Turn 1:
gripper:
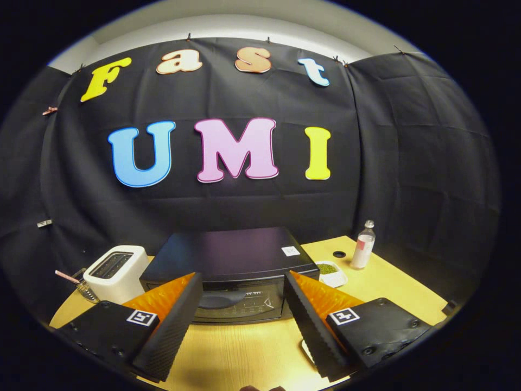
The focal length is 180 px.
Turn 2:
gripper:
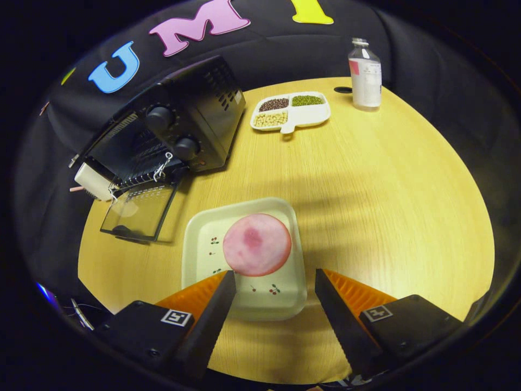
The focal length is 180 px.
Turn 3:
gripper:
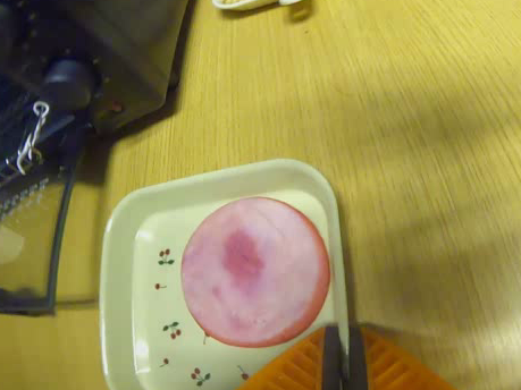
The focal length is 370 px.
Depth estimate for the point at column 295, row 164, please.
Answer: Roughly 17.5 cm from the viewpoint.
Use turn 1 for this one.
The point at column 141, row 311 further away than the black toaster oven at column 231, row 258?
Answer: No
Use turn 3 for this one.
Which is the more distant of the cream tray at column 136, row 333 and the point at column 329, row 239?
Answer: Probably the cream tray at column 136, row 333.
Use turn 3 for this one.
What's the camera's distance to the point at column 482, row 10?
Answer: 17.3 cm or so.
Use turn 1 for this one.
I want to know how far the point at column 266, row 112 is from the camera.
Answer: Estimated at 76.5 cm.
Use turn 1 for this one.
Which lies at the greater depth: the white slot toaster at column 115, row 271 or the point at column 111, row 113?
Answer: I think the point at column 111, row 113.
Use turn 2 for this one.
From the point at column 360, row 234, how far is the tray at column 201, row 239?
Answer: They're about 20.1 cm apart.
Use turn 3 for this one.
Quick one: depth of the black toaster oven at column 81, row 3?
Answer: Around 17.2 cm.
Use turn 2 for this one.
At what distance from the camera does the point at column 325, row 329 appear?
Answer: About 11.6 cm.
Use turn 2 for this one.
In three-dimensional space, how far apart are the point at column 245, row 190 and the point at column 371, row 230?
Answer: It comes to 17.7 cm.
